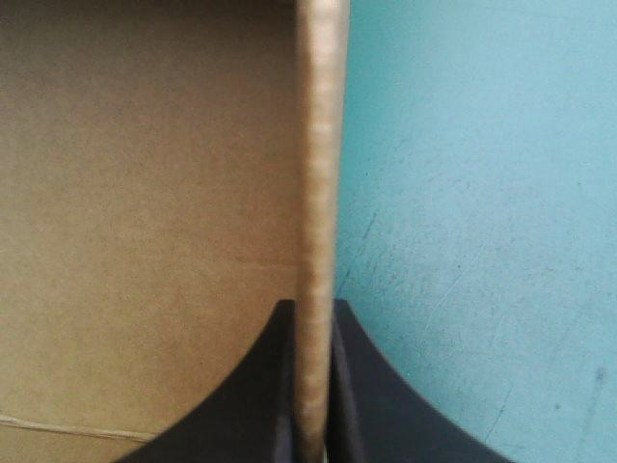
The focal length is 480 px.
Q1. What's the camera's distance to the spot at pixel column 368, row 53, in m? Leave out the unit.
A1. 0.467

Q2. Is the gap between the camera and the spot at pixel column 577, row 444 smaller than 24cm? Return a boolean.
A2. false

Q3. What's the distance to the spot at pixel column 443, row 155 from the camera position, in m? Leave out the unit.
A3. 0.417

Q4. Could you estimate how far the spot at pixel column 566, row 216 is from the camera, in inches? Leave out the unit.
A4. 15.0

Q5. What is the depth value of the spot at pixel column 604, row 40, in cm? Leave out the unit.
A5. 42.3

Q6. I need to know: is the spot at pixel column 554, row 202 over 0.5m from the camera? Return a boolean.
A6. false

